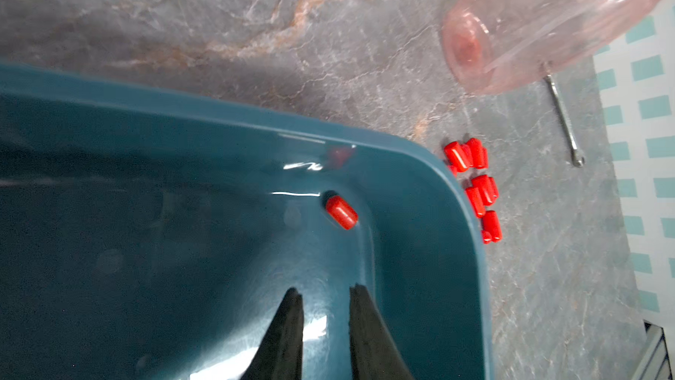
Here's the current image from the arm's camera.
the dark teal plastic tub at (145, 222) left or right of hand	left
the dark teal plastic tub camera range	10.1 centimeters
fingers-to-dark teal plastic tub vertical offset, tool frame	up: 2.2 centimeters
